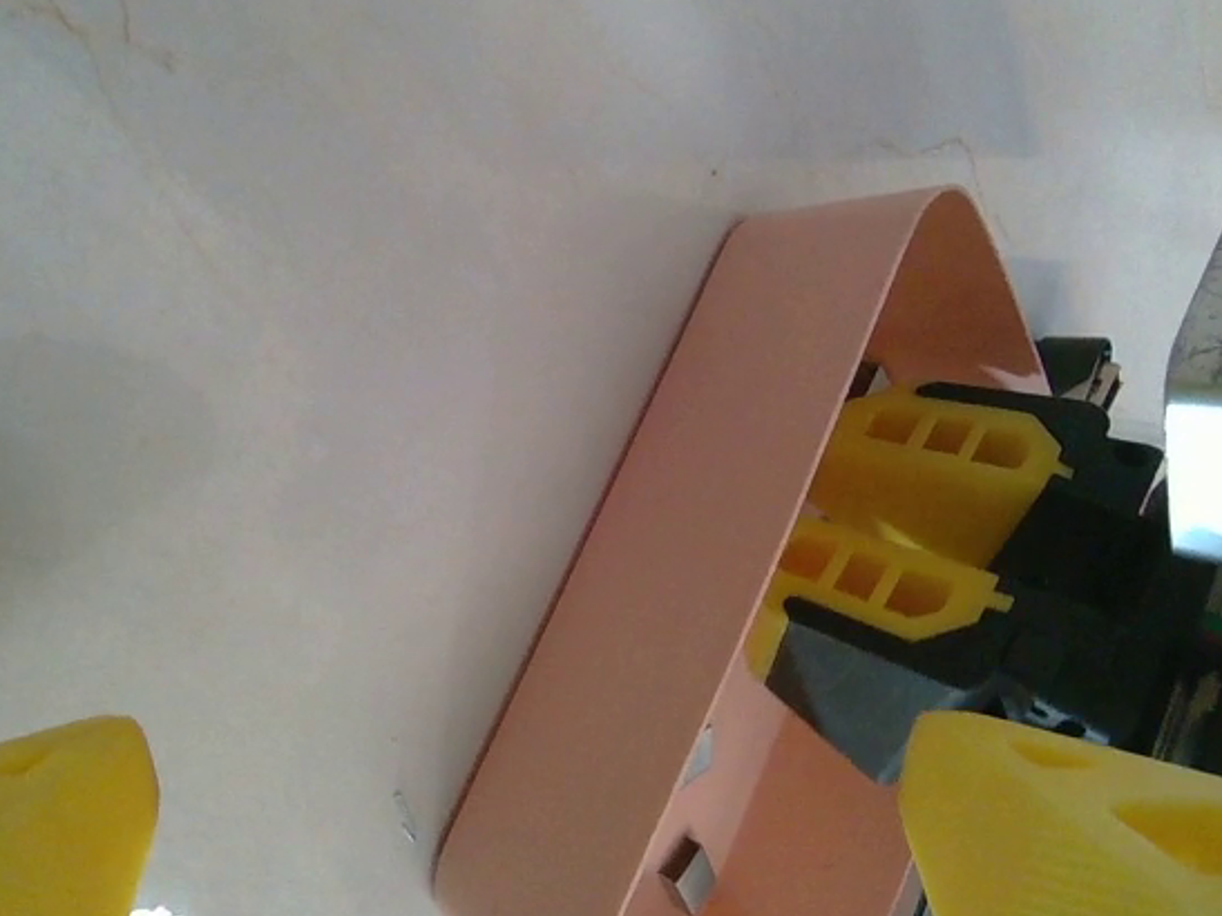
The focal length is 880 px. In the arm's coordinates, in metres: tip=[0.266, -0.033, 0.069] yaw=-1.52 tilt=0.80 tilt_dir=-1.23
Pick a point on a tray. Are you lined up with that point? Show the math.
Tray: pixel (691, 570)
Spot straight below the gripper: (269, 605)
Error right in the picture ≈ 0.064 m
Error up in the picture ≈ -0.005 m (as if seen from straight overhead; perspective puts the point's pixel above the landing spot)
Picture right, in the arm's axes = (cos(yaw), sin(yaw)) = (cos(-1.52), sin(-1.52)) = (0.051, -0.999)
Picture up, in the arm's axes = (-sin(yaw), cos(yaw)) = (0.999, 0.051)
Move = error right × picture right + error up × picture up = 0.064 × (0.051, -0.999) + (-0.005) × (0.999, 0.051) = (-0.002, -0.064) m
New position = tip + move = (0.266, -0.033) + (-0.002, -0.064) = (0.264, -0.097) m
Distance to move = √((-0.002)² + (-0.064)²) = 0.064 m
Lined up (within 0.02 m)? 0.064 ≥ 0.02, so no
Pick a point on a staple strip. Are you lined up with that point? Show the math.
Staple strip: pixel (689, 872)
Spot straight below the gripper: (269, 605)
Error right in the picture ≈ 0.105 m
Error up in the picture ≈ -0.107 m
Picture right, in the arm's axes = (cos(yaw), sin(yaw)) = (cos(-1.52), sin(-1.52)) = (0.051, -0.999)
Picture up, in the arm's axes = (-sin(yaw), cos(yaw)) = (0.999, 0.051)
Move = error right × picture right + error up × picture up = 0.105 × (0.051, -0.999) + (-0.107) × (0.999, 0.051) = (-0.102, -0.110) m
New position = tip + move = (0.266, -0.033) + (-0.102, -0.110) = (0.164, -0.143) m
Distance to move = √((-0.102)² + (-0.110)²) = 0.150 m
Lined up (within 0.02 m)? 0.150 ≥ 0.02, so no
